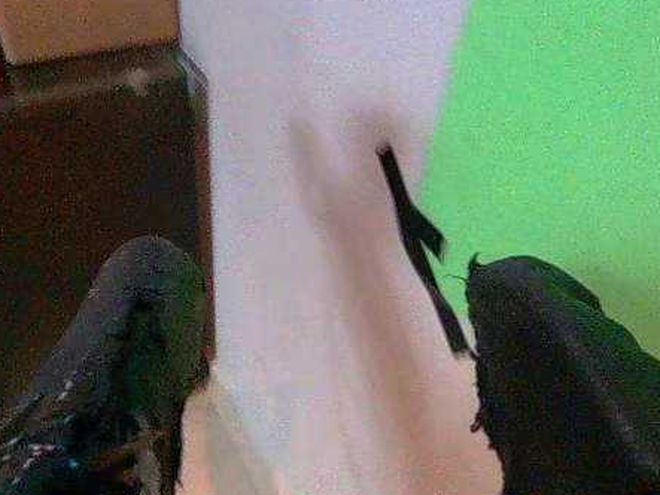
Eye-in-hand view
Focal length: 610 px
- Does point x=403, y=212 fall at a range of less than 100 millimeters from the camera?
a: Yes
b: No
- b
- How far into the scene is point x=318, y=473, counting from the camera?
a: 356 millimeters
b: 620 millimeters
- b
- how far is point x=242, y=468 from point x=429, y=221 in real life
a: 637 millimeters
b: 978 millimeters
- a
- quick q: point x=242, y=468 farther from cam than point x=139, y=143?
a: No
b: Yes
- b
